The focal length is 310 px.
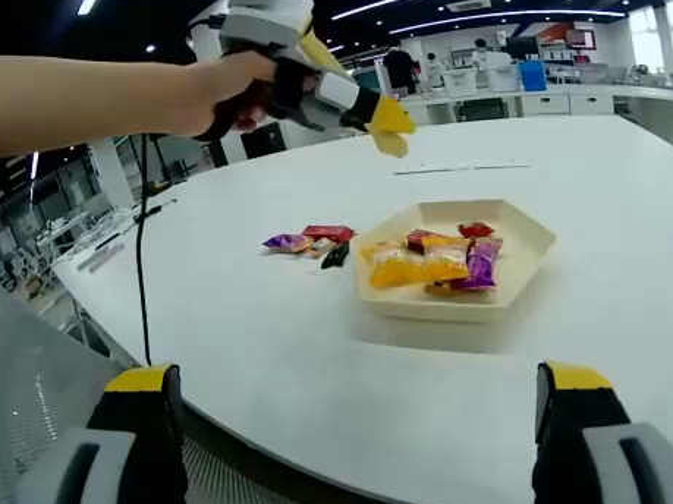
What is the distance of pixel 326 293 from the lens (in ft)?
1.081

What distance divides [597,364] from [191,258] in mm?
600

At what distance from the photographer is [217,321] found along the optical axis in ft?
1.103

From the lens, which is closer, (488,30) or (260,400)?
(260,400)

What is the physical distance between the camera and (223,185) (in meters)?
1.134

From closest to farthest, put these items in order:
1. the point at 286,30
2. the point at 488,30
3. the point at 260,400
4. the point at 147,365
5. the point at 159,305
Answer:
the point at 286,30 → the point at 260,400 → the point at 147,365 → the point at 159,305 → the point at 488,30

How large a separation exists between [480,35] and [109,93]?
6.837 m

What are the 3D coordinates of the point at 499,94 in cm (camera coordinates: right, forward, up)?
(121.4, 186.2, 117.7)

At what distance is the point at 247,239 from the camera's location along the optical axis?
53.9 cm

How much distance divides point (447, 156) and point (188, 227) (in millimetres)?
676

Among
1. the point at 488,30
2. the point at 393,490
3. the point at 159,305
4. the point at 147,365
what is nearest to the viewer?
the point at 393,490

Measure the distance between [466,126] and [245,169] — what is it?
966 millimetres

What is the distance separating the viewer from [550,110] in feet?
5.568

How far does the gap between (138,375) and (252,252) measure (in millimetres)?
402

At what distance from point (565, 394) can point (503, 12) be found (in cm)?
696.4

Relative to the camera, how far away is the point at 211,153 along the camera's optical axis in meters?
3.499

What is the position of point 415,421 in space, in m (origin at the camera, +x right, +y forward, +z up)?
(0.049, 0.174, -0.111)

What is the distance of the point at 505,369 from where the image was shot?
0.596ft

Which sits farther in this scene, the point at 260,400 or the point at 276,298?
the point at 276,298

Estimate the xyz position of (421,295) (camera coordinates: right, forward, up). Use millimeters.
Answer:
(78, 275, -40)

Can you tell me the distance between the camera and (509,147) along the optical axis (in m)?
0.617

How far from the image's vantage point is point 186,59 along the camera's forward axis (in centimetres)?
376.6

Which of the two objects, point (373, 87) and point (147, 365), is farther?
point (373, 87)
